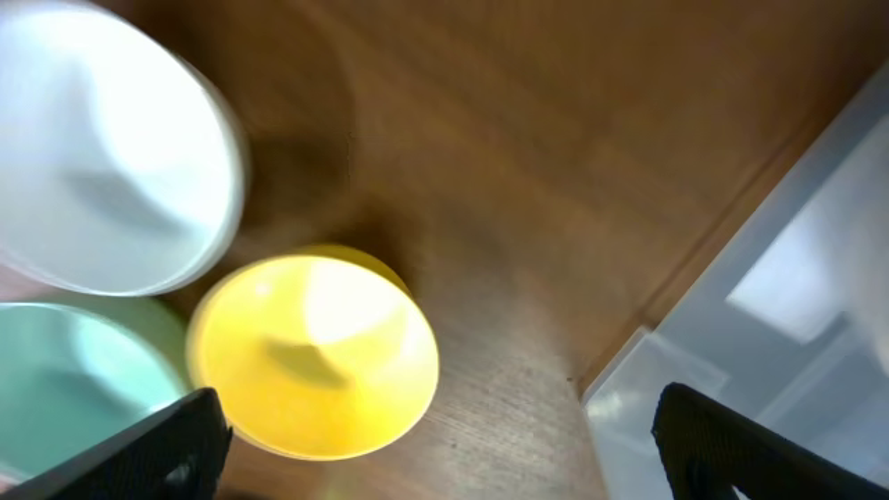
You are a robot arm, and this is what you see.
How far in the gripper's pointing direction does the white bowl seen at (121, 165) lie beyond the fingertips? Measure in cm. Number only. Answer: 15.2
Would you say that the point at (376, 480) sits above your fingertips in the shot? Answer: no
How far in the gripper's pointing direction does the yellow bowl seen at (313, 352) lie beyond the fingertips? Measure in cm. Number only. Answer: 14.7
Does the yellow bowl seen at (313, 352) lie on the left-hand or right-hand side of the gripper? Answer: left
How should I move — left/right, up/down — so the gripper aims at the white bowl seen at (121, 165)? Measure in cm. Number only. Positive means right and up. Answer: -16.4, 1.1
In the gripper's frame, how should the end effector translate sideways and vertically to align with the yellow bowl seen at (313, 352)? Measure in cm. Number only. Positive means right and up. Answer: -8.0, -10.2
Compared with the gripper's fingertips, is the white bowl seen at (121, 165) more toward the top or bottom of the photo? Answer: top
